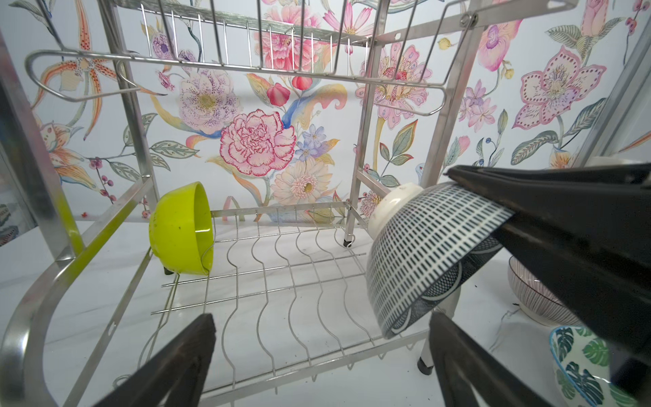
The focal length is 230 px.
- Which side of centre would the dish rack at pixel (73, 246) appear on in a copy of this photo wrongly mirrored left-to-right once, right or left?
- right
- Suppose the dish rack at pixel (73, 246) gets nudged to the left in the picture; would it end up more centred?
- no
